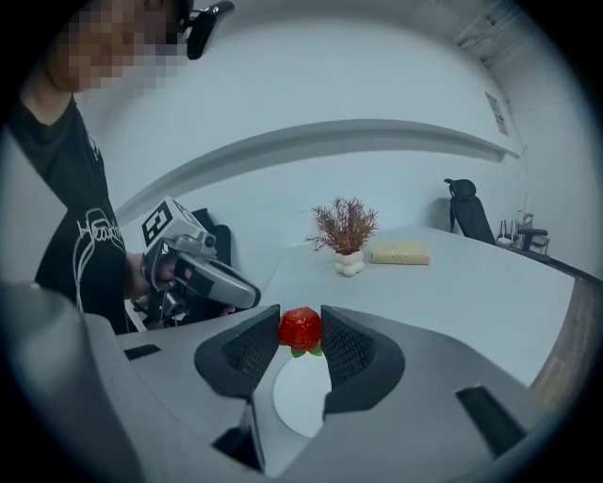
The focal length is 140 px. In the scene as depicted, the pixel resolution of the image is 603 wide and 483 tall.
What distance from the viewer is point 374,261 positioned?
20.12 inches

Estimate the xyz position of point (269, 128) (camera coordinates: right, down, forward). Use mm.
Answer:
(-179, -615, 671)

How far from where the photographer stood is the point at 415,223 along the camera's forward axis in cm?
91.4

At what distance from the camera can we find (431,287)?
0.978 feet

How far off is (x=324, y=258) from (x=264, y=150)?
2.524 feet

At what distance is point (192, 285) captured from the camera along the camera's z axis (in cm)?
12.8

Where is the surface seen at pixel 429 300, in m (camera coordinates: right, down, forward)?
(0.307, 0.148, 0.260)

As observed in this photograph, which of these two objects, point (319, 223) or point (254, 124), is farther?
point (254, 124)

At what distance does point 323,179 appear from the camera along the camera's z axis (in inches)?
33.97

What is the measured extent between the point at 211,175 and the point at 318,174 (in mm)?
744

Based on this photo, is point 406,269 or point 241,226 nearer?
point 406,269

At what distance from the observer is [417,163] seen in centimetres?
80.9

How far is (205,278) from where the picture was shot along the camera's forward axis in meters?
0.131

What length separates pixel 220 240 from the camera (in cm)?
89.0

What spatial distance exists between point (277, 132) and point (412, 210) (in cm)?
105.1

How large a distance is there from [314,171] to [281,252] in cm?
58.1

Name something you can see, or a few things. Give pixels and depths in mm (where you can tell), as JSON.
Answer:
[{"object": "plate", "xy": [296, 401]}, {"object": "strawberry", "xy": [300, 326], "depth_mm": 96}, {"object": "table", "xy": [470, 293]}, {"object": "plant", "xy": [345, 224], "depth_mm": 416}, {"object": "block", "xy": [399, 252], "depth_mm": 459}]

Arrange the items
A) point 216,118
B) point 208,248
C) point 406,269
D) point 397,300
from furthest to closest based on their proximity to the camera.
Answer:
1. point 216,118
2. point 406,269
3. point 397,300
4. point 208,248
